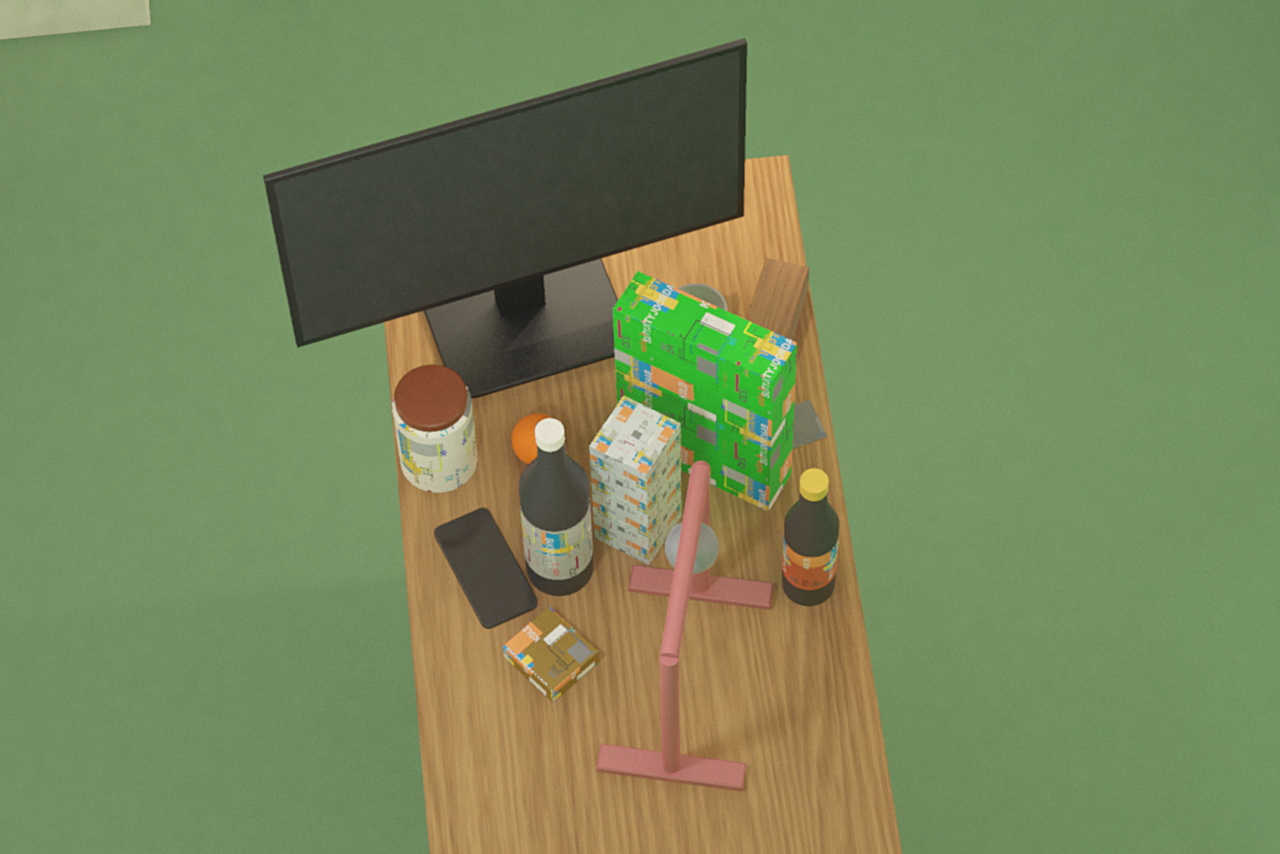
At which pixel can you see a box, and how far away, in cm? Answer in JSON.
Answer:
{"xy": [710, 384], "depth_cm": 366.7}

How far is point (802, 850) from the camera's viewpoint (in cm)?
362.6

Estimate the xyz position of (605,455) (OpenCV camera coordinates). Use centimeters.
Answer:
(-3.7, 3.1, 364.2)

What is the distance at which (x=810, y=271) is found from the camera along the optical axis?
4.819 m

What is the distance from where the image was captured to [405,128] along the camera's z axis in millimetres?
4957

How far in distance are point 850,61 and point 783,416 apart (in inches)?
55.68

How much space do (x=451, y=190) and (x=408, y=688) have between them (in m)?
1.008

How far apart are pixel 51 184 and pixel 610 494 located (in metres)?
1.520

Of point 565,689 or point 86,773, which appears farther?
point 86,773

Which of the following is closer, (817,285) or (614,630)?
(614,630)

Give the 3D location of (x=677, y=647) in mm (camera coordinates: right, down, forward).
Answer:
(38, 224, 3440)

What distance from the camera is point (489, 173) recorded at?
145.34 inches

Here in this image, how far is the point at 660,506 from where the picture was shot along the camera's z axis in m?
3.735

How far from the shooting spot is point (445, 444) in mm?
3761

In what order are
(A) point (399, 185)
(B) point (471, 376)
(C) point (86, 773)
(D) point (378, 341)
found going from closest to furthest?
1. (A) point (399, 185)
2. (B) point (471, 376)
3. (C) point (86, 773)
4. (D) point (378, 341)

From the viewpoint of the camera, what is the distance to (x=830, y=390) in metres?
4.718

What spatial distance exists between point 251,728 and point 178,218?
0.827m

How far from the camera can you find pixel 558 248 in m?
3.861
